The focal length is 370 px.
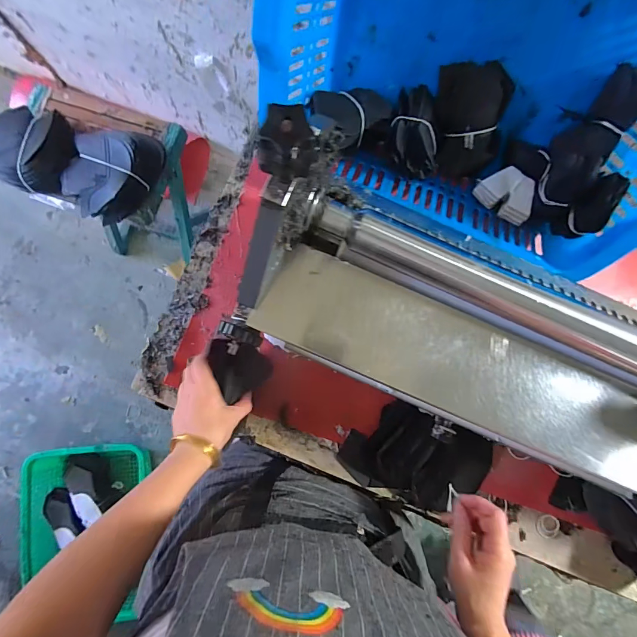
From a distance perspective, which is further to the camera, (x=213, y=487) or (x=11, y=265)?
(x=11, y=265)

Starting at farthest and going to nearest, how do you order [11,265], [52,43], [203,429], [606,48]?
[11,265]
[52,43]
[606,48]
[203,429]

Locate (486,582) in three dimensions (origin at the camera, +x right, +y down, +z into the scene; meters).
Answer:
(0.162, 0.255, 0.356)

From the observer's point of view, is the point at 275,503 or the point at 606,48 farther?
the point at 606,48

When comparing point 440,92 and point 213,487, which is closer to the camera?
point 213,487

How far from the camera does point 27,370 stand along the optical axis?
1.242m

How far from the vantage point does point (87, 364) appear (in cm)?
126.2

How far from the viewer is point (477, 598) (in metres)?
0.352

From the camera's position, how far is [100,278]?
1.268 metres

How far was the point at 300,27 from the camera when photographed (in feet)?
1.470

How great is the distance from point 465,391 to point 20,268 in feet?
4.889

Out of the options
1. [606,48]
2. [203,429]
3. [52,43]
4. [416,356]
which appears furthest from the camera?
[52,43]

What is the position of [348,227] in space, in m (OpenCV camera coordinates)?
(0.028, -0.085, 0.346)

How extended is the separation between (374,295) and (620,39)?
472 mm

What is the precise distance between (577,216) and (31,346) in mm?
1537

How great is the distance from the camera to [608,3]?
450mm

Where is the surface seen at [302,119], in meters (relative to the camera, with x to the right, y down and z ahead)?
(-0.011, -0.136, 0.252)

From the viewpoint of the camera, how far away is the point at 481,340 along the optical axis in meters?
0.373

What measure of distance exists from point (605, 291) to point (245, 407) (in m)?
0.565

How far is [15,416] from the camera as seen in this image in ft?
4.006

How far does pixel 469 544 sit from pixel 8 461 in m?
1.456

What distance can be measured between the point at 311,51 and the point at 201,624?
1.975 ft

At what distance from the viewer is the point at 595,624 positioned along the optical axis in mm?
1278
